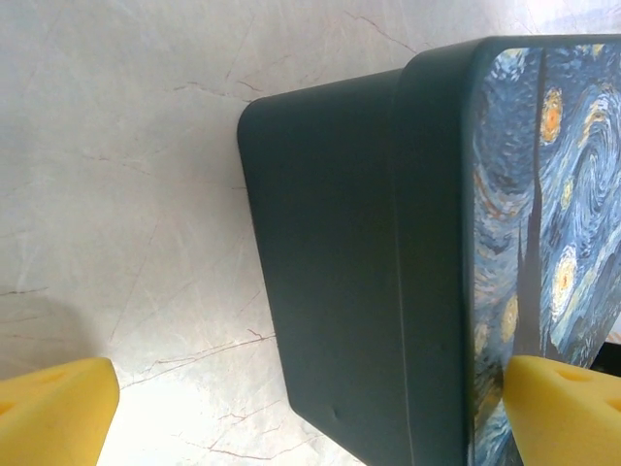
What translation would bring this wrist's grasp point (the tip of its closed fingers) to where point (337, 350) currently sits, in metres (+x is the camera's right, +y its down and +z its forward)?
(0.008, -0.002, 0.016)

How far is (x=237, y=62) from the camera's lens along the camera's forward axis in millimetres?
114

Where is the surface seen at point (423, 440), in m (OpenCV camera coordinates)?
(0.029, 0.050, 0.092)

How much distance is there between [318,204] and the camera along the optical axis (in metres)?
0.10

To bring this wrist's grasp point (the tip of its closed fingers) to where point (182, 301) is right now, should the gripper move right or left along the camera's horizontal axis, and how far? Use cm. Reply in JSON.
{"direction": "left", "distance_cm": 3.7}

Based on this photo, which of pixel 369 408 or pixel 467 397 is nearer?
pixel 467 397

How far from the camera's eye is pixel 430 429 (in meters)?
0.09

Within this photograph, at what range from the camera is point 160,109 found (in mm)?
101

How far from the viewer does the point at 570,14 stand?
29.4cm

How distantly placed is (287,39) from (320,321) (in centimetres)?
9.1

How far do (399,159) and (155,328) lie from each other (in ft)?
0.27

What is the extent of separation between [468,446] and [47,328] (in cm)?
10.1

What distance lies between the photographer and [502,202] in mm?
74

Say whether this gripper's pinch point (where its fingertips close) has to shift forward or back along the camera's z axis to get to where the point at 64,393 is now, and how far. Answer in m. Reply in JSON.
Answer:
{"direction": "back", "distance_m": 0.018}

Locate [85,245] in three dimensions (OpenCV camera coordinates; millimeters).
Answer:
(-54, 3, 94)

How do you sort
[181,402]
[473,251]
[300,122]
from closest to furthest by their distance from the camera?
[473,251] < [300,122] < [181,402]

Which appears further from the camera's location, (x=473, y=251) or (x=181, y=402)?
(x=181, y=402)

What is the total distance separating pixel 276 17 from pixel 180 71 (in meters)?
0.04

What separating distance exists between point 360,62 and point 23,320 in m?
0.14

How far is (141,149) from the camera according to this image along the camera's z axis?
0.10m

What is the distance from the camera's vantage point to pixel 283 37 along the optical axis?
0.12 meters

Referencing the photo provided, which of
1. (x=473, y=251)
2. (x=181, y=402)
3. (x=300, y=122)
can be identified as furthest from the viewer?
(x=181, y=402)

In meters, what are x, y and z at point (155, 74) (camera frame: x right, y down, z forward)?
(-0.039, -0.042, 0.099)

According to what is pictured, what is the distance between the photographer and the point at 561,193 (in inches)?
3.80

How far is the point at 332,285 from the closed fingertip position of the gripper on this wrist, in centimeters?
2.4

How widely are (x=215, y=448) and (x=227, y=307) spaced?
0.05 metres

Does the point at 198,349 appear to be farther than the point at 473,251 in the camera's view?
Yes
